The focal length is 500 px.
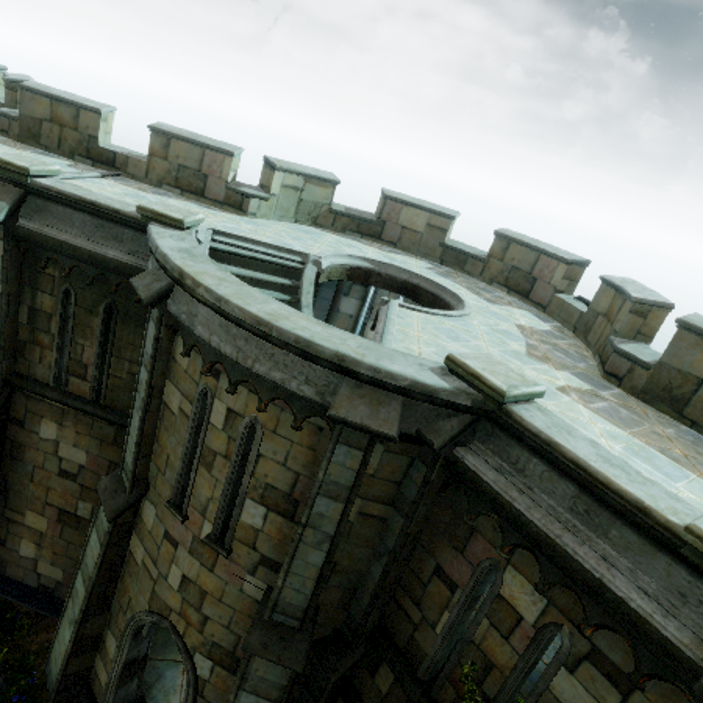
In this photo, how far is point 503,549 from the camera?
6.52 metres

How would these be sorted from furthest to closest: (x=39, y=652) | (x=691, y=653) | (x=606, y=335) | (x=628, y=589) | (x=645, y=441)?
(x=39, y=652) → (x=606, y=335) → (x=645, y=441) → (x=628, y=589) → (x=691, y=653)

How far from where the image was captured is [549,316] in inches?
505

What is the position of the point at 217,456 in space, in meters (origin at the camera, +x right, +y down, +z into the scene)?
(-2.14, 1.67, 7.86)

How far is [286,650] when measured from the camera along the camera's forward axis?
787 cm

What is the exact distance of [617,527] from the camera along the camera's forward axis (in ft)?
18.0

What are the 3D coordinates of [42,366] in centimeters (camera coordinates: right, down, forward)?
(-697, 33, 1079)

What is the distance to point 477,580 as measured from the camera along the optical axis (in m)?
6.92

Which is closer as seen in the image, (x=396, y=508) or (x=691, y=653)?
(x=691, y=653)

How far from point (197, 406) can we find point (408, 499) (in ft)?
11.7

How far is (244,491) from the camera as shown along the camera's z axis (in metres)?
7.73

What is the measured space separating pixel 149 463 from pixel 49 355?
3848mm

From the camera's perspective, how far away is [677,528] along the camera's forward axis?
4.96 m

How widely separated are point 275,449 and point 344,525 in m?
1.46

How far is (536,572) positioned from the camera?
630 cm

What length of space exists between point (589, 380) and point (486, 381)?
11.8 ft

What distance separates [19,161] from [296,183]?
6545 millimetres

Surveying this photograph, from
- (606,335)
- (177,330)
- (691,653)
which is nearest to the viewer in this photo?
(691,653)

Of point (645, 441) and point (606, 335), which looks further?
point (606, 335)

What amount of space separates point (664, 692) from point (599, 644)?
2.11 feet

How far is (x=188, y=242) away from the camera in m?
8.47

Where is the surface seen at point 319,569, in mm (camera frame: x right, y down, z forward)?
(-503, 3236, 7542)
